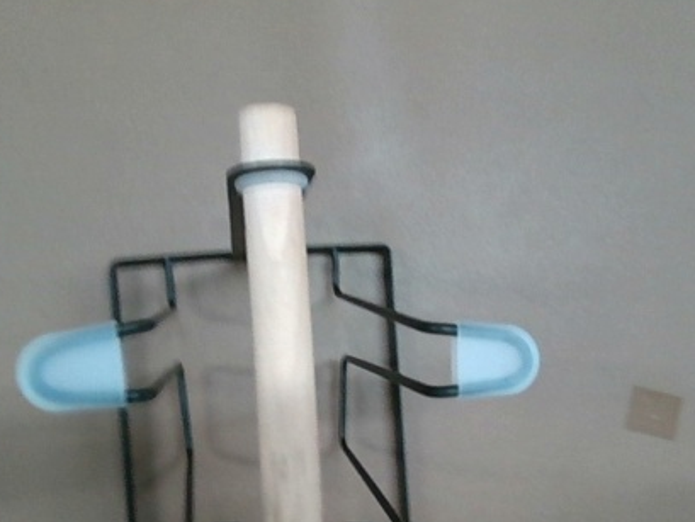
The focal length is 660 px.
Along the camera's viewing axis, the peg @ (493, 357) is 6.9 in out.
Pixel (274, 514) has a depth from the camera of 5.7 in.
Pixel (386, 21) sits 13.3 in from the camera.
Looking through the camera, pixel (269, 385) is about 5.8 in away.
